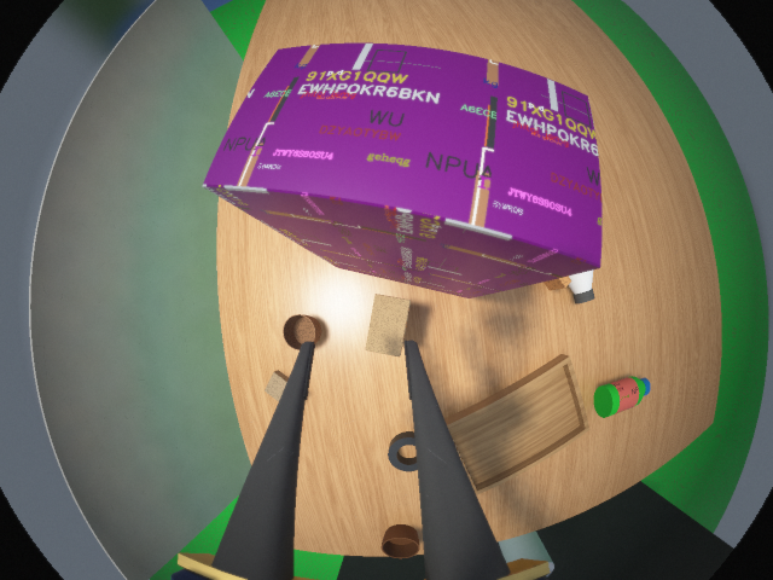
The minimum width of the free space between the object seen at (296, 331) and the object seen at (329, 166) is 7 cm.
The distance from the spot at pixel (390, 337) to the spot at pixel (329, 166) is 18 cm.
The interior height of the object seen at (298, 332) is 3 cm.
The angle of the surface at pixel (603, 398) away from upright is 0 degrees.
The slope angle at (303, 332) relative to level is 0 degrees.
